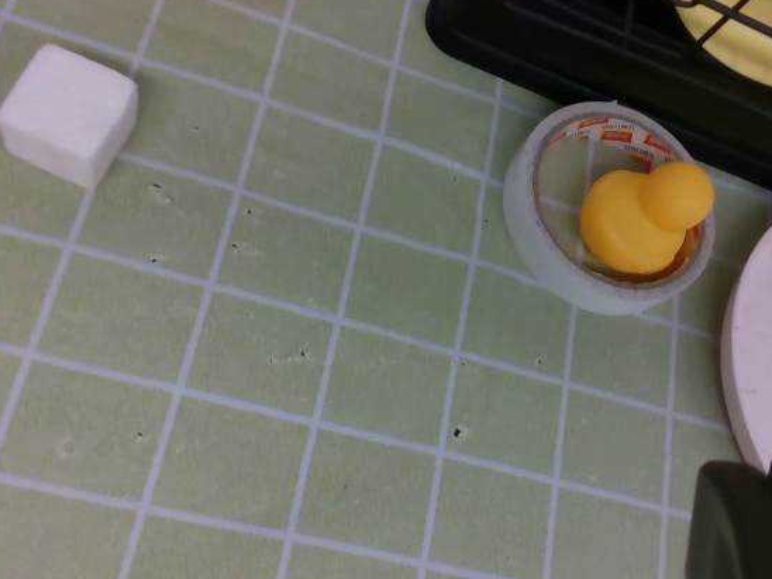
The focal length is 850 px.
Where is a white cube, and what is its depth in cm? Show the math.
Location: (66, 111)
Endpoints: (41, 168), (94, 63)
Apparent span = √((94 − 41)² + (168 − 63)²) = 118 px
True span ≈ 3.8 cm
Depth = focal length × true span ÷ apparent span = 850 × 3.8 ÷ 118 = 27.4 cm
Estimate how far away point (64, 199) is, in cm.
27.9
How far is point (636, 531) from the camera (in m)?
0.300
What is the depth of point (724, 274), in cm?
35.8
